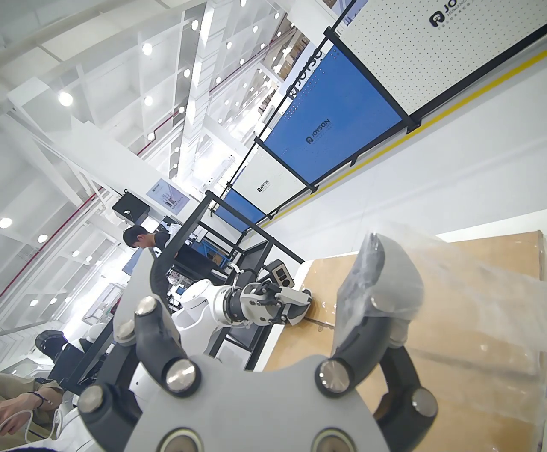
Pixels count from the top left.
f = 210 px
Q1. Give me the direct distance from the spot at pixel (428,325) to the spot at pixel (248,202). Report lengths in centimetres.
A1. 362.5 centimetres

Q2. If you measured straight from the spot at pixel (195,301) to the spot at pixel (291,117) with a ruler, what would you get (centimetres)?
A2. 236.1 centimetres

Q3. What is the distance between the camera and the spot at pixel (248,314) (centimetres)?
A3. 34.8 centimetres

